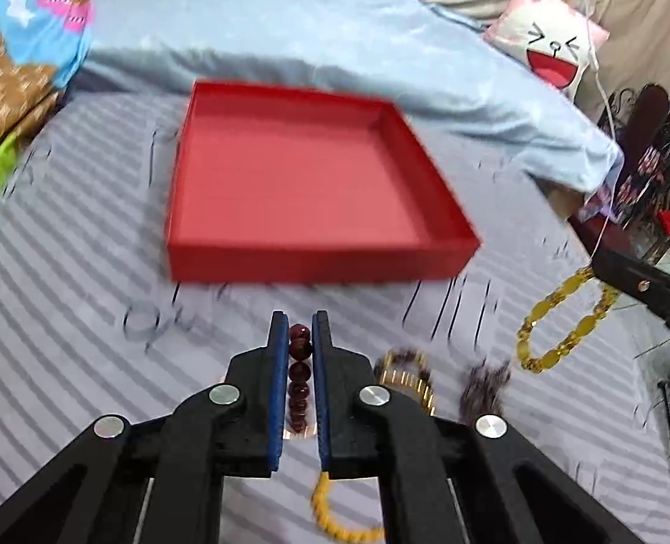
| closer to camera (pixel 575,355 vs pixel 96,362) | Pixel 96,362 |
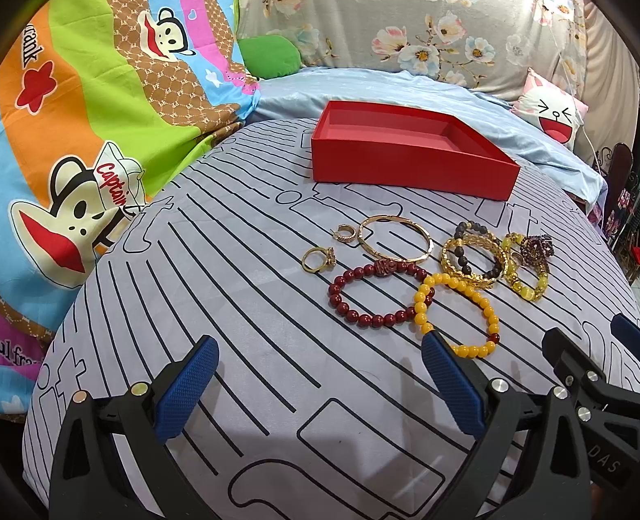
| closer to camera (pixel 335,92 vs pixel 307,328) | Pixel 307,328 |
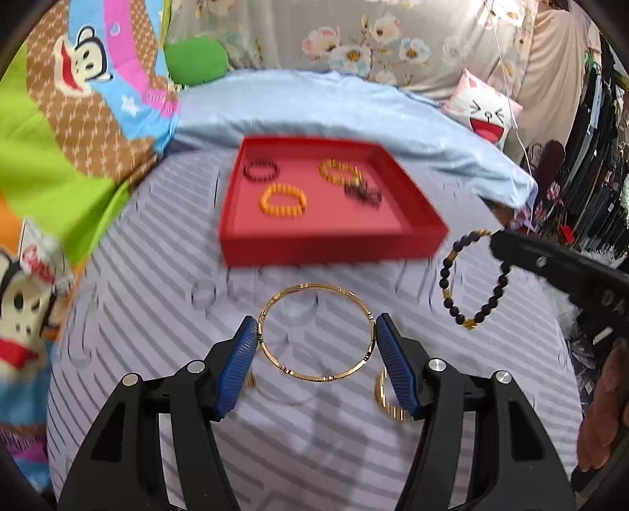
| closer to camera (pixel 523,238 vs pixel 298,83) | Pixel 523,238 |
